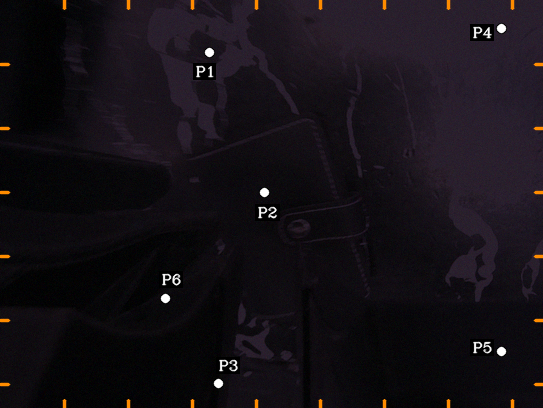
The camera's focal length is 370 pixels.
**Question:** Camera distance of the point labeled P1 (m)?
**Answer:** 0.185

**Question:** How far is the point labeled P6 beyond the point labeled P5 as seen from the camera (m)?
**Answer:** 0.060

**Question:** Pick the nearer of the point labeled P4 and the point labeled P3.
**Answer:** point labeled P3

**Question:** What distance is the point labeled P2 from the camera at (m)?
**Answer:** 0.194

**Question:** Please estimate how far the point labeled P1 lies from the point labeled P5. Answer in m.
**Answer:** 0.185

